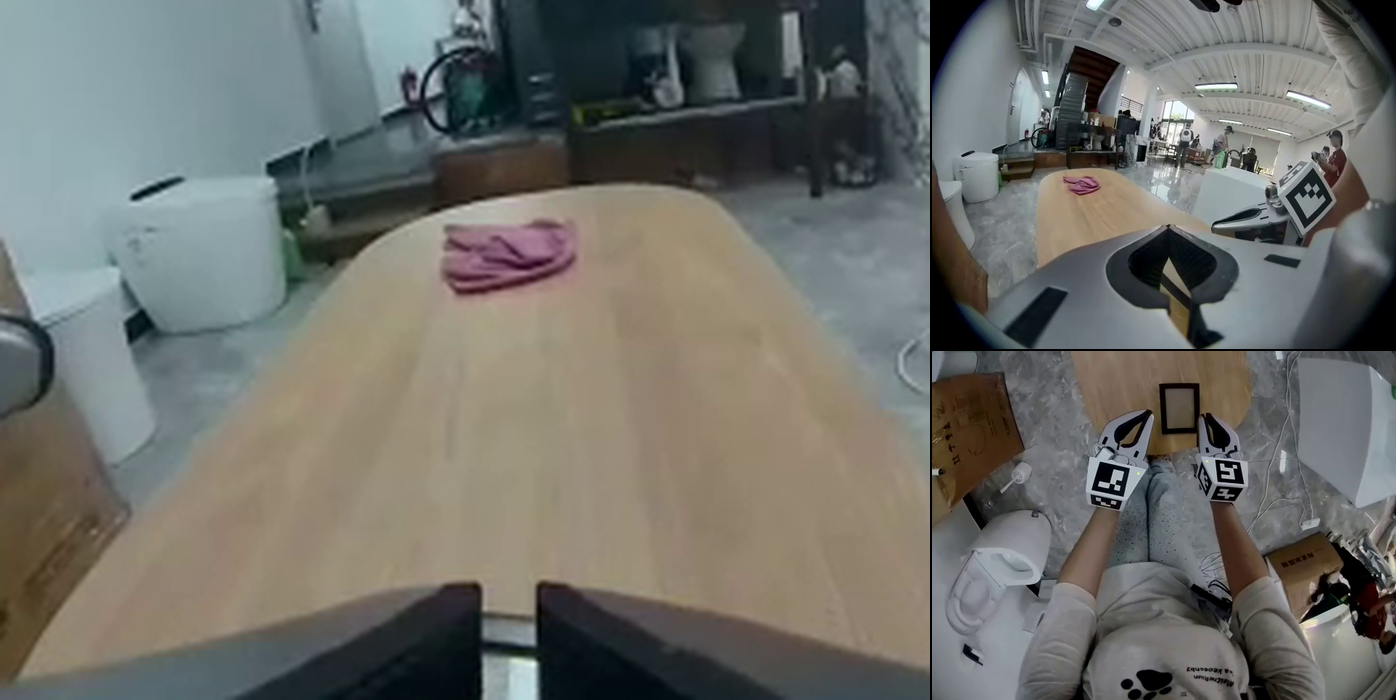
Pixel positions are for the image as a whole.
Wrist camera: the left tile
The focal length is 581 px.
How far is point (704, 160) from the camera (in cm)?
243.3
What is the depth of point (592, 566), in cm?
26.1
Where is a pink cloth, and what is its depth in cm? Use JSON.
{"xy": [515, 256], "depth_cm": 62.5}
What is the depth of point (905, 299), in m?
1.25
